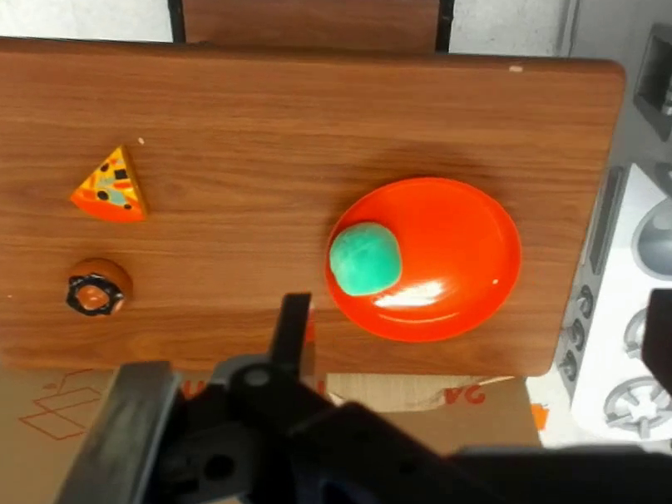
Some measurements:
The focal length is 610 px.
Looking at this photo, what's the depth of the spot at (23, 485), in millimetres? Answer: ~589 mm
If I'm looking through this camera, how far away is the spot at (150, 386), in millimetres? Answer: ~110 mm
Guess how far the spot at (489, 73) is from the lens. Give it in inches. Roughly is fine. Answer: ~19 in
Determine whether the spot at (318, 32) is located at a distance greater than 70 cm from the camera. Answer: Yep
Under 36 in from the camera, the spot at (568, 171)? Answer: Yep
